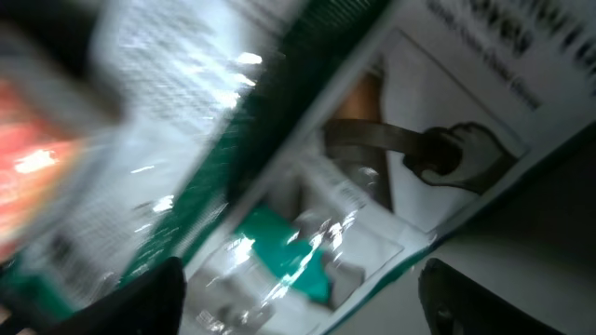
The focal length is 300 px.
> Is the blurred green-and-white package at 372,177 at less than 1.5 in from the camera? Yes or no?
No
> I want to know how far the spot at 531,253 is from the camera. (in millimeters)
92 mm
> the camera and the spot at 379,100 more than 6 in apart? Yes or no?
No
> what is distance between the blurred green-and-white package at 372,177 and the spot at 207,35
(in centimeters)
6.4 cm
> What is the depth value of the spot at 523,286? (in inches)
3.7 in
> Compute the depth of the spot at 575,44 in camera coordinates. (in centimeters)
6.8 cm
